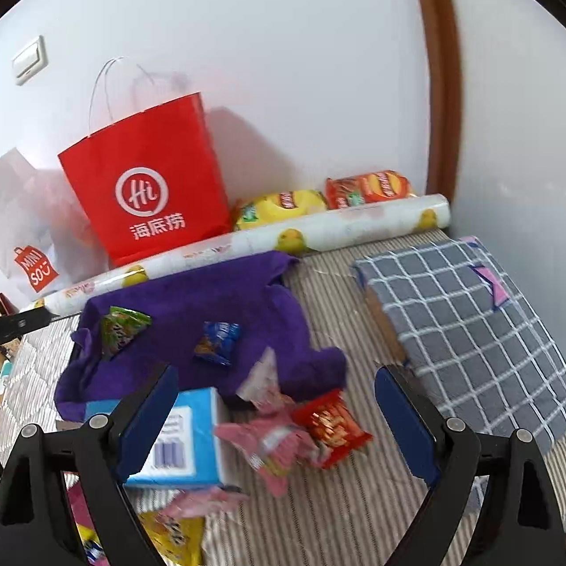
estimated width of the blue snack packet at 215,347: 0.041m.
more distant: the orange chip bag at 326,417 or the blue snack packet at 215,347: The blue snack packet.
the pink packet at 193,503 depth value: 0.171m.
